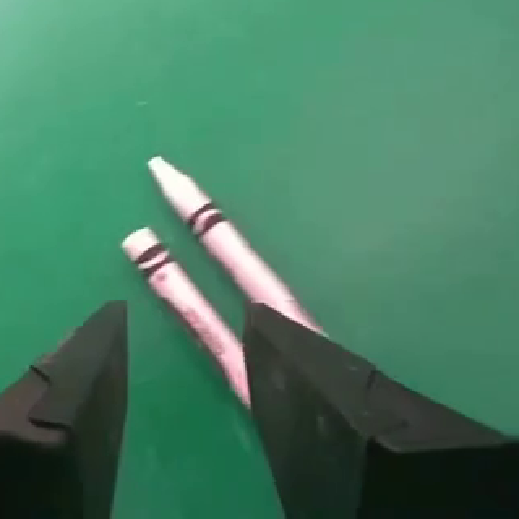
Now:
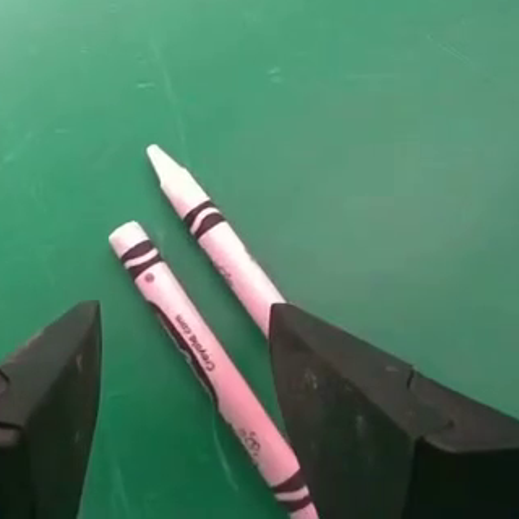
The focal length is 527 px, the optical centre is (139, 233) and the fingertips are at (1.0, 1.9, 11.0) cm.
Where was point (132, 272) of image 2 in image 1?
[145, 273]
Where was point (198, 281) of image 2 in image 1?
[206, 276]
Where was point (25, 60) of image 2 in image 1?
[33, 91]
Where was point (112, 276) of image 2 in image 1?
[128, 278]
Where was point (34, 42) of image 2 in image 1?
[41, 74]
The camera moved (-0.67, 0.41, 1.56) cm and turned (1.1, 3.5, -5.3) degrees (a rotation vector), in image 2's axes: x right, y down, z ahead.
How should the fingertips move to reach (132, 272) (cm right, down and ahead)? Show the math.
In image 1: (145, 273)
Lens distortion: small
Corrected for the turn = (145, 273) rotated by (-1.1, -3.5, 5.3) degrees = (109, 282)
Parallax in x = 109 - 132 = -23 px
Pixels from centre = 109 - 139 = -30 px
Depth = (focal length * move right - pixels from centre * move ahead) / parallax = (527 * (-0.67) - (-30) * 1.56) / (-23) = (-353.09 - (-46.8)) / (-23) = -306.29 / (-23) = 13.3 cm
Right of the camera = (x - centre x) * depth / focal length = (132 - 139) * 13.3 / 527 = -0.2 cm
Down from the camera = (y - centre y) * depth / focal length = (272 - 233) * 13.3 / 527 = 1.0 cm
Offset = (right, down, depth) - fingertips = (-0.2, 1.0, 13.3) - (1.0, 1.9, 11.0) = (-1.2, -0.9, 2.3) cm
Between the fingers? no
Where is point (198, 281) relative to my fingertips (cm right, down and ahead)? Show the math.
In image 1: (206, 276)
Lens distortion: small
Corrected for the turn = (206, 276) rotated by (-1.1, -3.5, 5.3) degrees = (169, 290)
Parallax in x = 169 - 198 = -29 px
Pixels from centre = 169 - 139 = 30 px
Depth = (focal length * move right - pixels from centre * move ahead) / parallax = (527 * (-0.67) - 30 * 1.56) / (-29) = (-353.09 - 46.8) / (-29) = -399.89 / (-29) = 13.8 cm
Right of the camera = (x - centre x) * depth / focal length = (198 - 139) * 13.8 / 527 = 1.5 cm
Down from the camera = (y - centre y) * depth / focal length = (281 - 233) * 13.8 / 527 = 1.3 cm
Offset = (right, down, depth) - fingertips = (1.5, 1.3, 13.8) - (1.0, 1.9, 11.0) = (0.5, -0.6, 2.8) cm
Between the fingers? no
